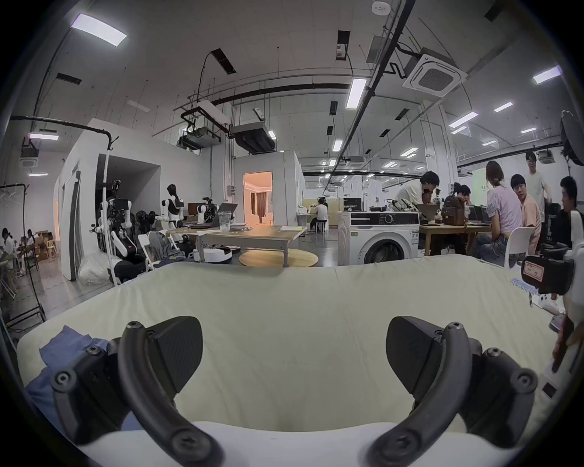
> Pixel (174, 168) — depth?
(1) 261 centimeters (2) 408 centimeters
2
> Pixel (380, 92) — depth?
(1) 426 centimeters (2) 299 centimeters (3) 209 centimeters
1
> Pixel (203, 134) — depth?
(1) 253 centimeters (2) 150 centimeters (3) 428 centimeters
3
